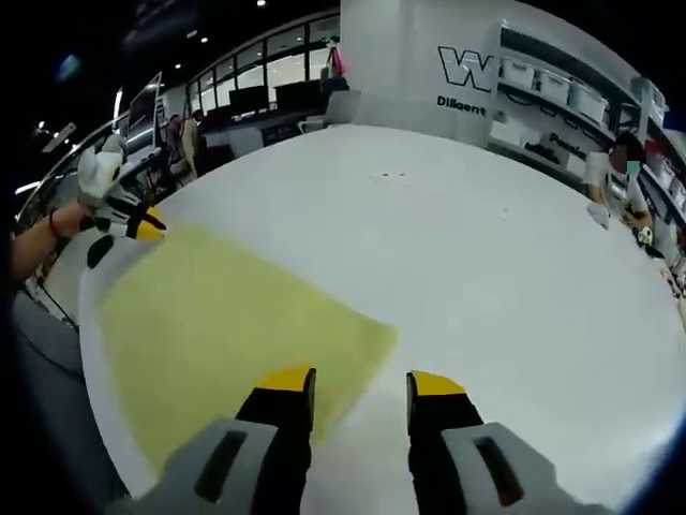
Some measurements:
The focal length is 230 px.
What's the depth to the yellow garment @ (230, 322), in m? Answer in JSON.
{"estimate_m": 0.172}
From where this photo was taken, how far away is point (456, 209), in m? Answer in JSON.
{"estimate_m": 0.310}
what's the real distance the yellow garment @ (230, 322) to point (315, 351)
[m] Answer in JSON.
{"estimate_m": 0.082}
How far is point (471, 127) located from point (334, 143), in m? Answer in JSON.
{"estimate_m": 2.113}
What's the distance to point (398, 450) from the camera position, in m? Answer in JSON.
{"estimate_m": 0.105}
